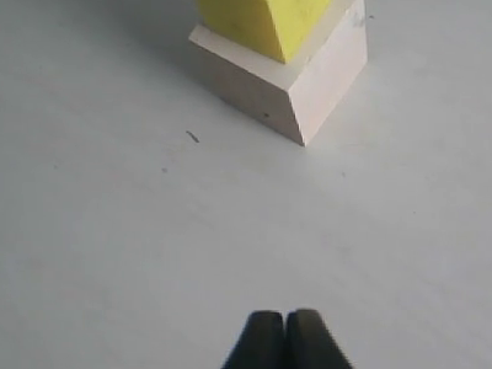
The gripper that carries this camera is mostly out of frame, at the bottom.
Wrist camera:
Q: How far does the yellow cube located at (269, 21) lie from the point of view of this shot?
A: 32.1 cm
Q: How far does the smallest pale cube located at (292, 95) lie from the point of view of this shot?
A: 36.0 cm
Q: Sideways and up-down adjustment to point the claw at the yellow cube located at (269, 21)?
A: Left 0.3 cm / up 4.4 cm
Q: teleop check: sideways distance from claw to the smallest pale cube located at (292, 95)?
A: Right 1.0 cm
